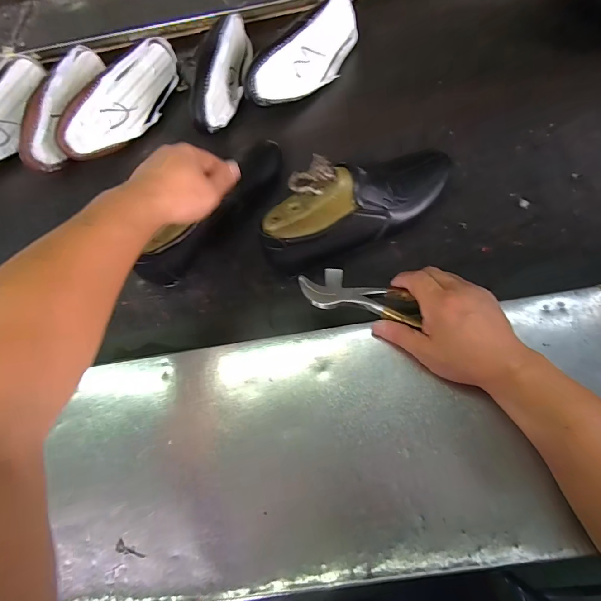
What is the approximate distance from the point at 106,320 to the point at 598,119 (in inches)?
26.49

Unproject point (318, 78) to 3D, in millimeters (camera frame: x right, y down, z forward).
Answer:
(31, -377, 586)

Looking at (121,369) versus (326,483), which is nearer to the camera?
(326,483)

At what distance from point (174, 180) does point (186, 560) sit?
1.115 ft

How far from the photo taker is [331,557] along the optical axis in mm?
295

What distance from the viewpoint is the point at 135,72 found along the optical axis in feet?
1.904

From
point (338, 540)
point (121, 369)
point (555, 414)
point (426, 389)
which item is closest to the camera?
point (555, 414)

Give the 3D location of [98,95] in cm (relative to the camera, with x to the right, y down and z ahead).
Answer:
(-31.6, -32.0, 54.0)

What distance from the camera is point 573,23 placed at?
0.564 meters

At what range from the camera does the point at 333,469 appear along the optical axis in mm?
324

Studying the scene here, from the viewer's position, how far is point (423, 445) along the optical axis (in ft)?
1.053

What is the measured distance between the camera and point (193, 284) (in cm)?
46.7

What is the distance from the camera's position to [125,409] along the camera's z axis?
1.182ft

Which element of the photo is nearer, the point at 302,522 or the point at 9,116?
the point at 302,522

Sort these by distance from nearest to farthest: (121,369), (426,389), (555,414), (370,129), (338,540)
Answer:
(555,414)
(338,540)
(426,389)
(121,369)
(370,129)

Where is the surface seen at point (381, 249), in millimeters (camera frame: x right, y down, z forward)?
(109, -69, 462)

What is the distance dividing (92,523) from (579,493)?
1.361 feet

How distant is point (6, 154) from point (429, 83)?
0.752 metres

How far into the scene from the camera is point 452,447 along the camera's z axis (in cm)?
31.7

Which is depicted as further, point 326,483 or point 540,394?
point 326,483

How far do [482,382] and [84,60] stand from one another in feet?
2.674

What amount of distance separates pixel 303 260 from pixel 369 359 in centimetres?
15.5

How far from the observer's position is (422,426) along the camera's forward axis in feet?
1.069
